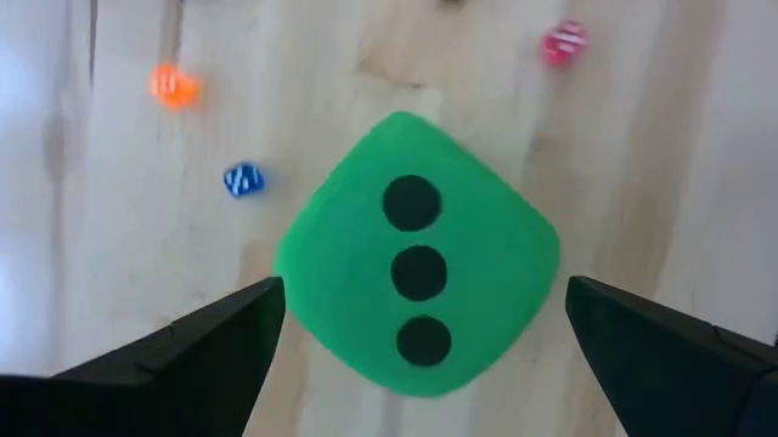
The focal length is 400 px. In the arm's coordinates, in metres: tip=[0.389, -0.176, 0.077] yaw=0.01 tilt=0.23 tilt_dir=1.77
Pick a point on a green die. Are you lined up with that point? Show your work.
Green die: at (419, 273)
Where the gripper would land: (427, 284)
Error right in the picture ≈ -0.003 m
Error up in the picture ≈ 0.003 m
Picture right, in the arm's axes = (cos(yaw), sin(yaw)) = (cos(0.01), sin(0.01)) = (1.000, 0.010)
Picture up, in the arm's axes = (-sin(yaw), cos(yaw)) = (-0.010, 1.000)
Move = error right × picture right + error up × picture up = -0.003 × (1.000, 0.010) + 0.003 × (-0.010, 1.000) = (-0.003, 0.003) m
New position = tip + move = (0.389, -0.176) + (-0.003, 0.003) = (0.386, -0.173) m
Length of the move = √((-0.003)² + 0.003²) = 0.004 m
Lined up (within 0.02 m)? 0.004 < 0.02, so yes
